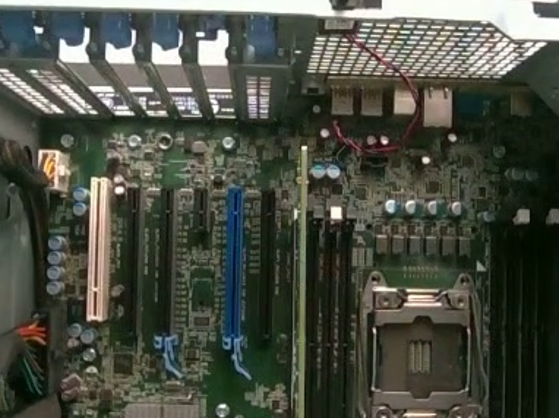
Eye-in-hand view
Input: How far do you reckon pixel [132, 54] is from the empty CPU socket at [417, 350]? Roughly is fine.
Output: 9 in
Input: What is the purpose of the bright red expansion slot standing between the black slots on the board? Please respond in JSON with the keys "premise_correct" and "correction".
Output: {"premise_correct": false, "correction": "The brightly coloured slot between the black slots is blue, not red."}
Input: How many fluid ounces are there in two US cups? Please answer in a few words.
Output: 16 US fluid ounces
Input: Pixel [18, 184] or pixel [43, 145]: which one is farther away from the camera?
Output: pixel [43, 145]
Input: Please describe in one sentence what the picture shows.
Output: The picture shows the inside of a computer case, with a circuit board carrying expansion slots, memory slots and a processor socket beneath a perforated metal panel.
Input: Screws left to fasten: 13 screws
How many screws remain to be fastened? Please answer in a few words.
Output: 13 screws
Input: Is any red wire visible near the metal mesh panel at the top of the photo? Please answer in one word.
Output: Yes
